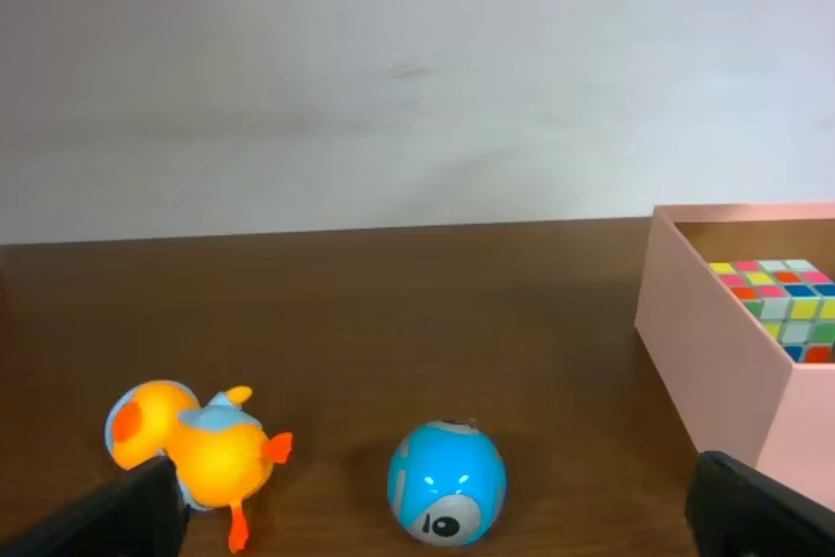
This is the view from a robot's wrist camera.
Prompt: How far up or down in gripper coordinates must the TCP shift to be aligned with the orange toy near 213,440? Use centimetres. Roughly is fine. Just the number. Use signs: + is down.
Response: 11

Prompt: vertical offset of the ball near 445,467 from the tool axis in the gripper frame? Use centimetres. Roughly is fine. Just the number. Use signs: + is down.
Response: 11

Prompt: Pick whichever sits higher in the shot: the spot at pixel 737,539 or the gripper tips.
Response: The gripper tips.

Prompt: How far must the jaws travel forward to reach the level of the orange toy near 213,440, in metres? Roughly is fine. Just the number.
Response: 0.14

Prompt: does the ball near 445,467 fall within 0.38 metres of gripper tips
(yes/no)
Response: Yes.

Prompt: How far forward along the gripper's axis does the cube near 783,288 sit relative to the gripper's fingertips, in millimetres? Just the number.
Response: 252

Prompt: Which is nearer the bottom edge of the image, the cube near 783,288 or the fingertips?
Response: The fingertips.

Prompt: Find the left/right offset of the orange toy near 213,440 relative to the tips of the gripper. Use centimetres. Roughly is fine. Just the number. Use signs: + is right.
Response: -12

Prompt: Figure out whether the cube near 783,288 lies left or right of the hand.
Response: right

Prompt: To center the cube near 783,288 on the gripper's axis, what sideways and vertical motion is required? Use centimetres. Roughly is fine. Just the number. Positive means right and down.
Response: [23, 8]

